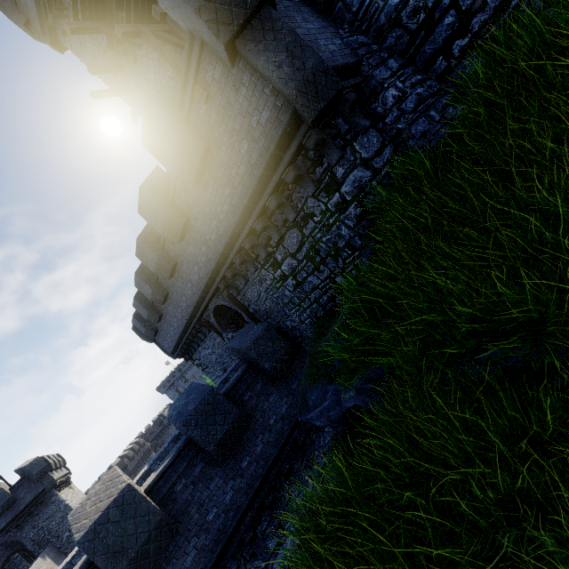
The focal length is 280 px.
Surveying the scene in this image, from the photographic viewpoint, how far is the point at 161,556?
6930 mm

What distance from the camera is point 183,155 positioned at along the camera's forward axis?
7.43 m

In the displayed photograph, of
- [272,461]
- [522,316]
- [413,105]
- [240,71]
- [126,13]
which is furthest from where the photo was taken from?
[126,13]

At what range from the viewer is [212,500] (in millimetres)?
8023

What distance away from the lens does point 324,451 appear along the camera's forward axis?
1057 centimetres

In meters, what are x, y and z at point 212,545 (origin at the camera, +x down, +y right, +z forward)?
(6.98, -1.91, 7.61)

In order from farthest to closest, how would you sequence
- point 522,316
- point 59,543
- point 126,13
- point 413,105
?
point 59,543 → point 126,13 → point 413,105 → point 522,316

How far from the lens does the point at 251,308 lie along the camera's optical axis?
11938mm

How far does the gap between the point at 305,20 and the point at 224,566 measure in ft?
44.2

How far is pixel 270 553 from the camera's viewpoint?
8492mm

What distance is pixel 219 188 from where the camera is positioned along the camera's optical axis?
8078mm

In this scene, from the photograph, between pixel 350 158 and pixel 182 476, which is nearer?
pixel 350 158

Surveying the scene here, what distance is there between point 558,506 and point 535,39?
17.1ft

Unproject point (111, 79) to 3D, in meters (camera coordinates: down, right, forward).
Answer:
(-10.78, -9.09, 14.96)

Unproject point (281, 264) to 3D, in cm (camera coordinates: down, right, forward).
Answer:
(-65, -10, 927)

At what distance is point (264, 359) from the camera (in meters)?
10.0

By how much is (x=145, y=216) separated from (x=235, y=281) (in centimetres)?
397

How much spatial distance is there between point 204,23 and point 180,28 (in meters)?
5.28

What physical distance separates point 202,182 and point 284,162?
9.80ft

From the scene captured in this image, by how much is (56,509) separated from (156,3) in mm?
38966

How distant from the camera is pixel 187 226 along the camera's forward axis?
995cm

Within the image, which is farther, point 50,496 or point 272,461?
point 50,496

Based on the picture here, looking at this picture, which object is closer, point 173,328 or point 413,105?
point 413,105
